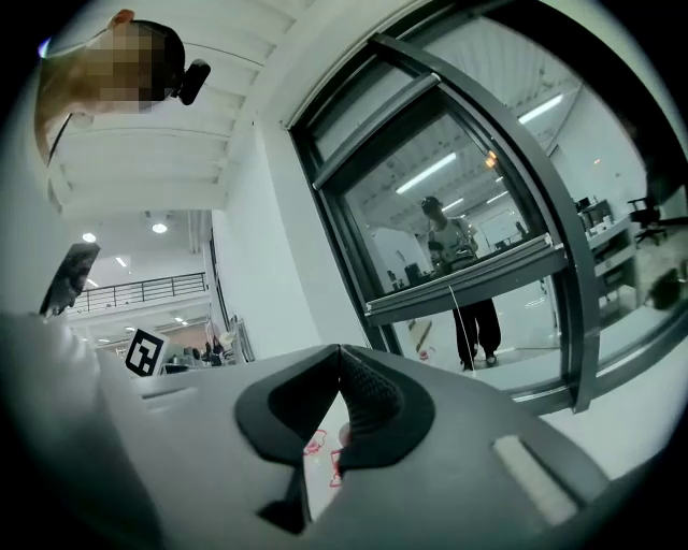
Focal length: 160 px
the point at (223,221) range from camera	1629 mm.
the point at (356,306) camera depth	738 mm.
est. distance the point at (283,370) to the point at (241,319)	1760 mm.
